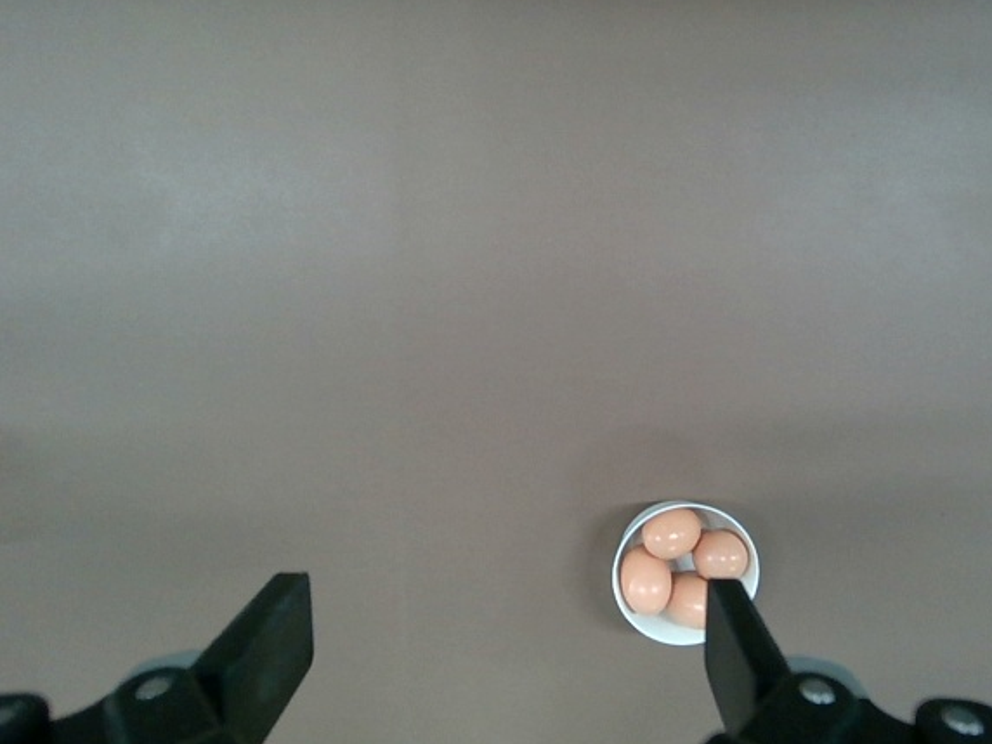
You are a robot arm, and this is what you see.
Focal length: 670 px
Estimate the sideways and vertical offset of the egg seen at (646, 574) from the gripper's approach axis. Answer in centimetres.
8.3 cm right and 16.2 cm down
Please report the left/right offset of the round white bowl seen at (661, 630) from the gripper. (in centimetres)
9.6 cm right
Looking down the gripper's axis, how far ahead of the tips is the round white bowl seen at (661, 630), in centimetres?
35.1 cm
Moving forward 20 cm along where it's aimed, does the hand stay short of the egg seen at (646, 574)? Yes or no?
yes
